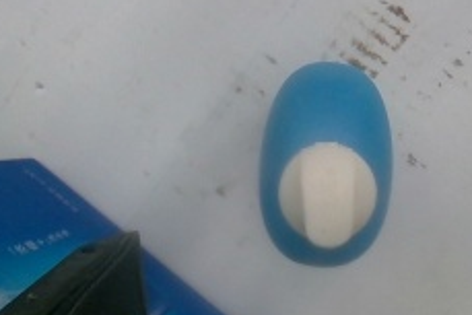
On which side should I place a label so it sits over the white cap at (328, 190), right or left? Right
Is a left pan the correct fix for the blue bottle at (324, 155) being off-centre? No
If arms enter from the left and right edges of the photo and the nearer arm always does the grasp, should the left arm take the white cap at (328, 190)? No
